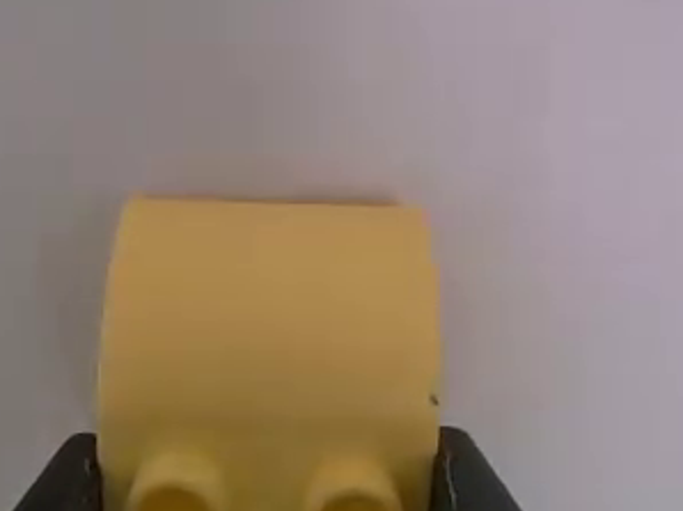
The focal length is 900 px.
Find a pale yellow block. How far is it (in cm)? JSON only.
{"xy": [269, 372], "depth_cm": 8.3}
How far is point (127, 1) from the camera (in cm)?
9.7
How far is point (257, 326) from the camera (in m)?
0.085
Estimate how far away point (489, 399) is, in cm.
10.7
